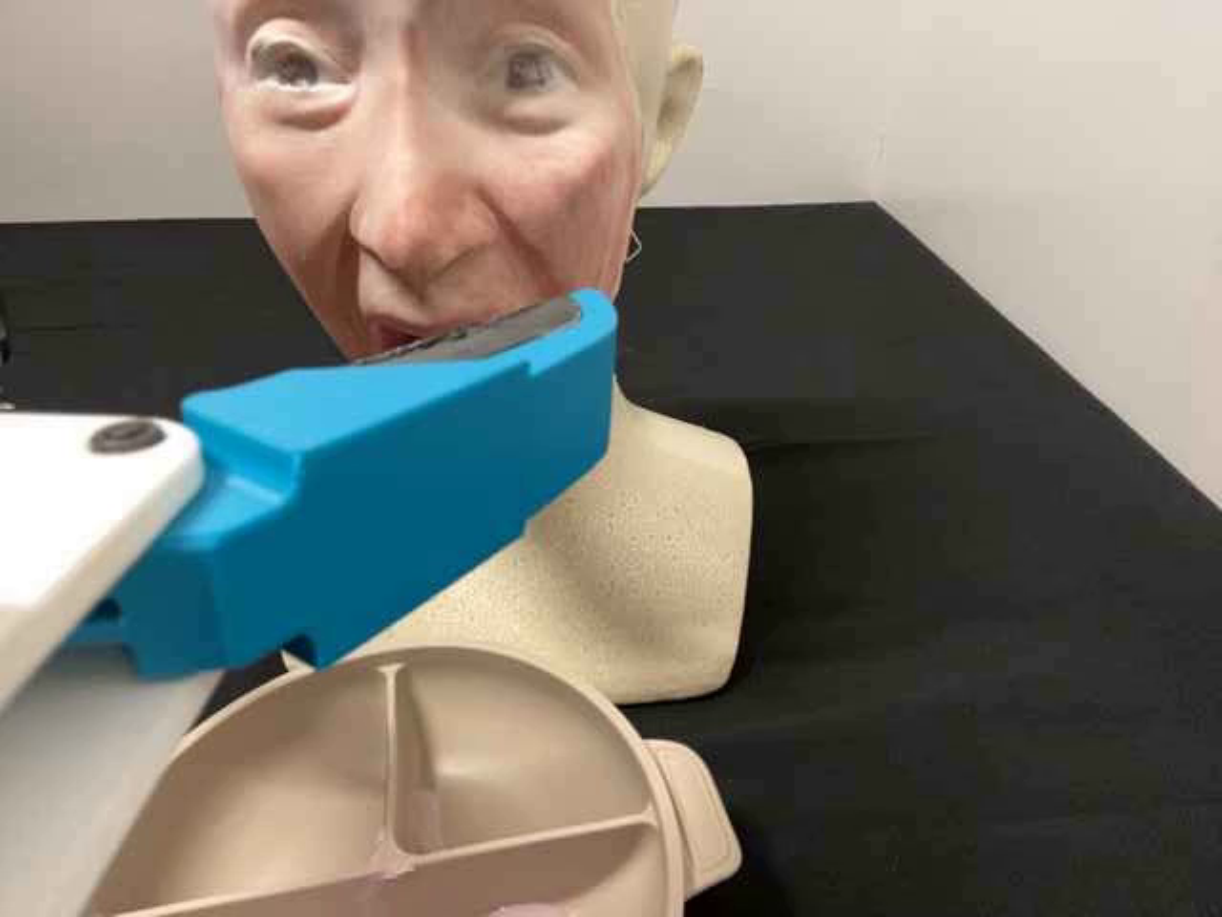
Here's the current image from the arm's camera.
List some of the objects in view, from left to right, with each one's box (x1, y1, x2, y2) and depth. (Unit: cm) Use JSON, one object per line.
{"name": "beige divided plate", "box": [90, 646, 741, 917], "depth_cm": 30.6}
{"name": "mannequin head", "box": [212, 0, 703, 357], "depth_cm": 19.4}

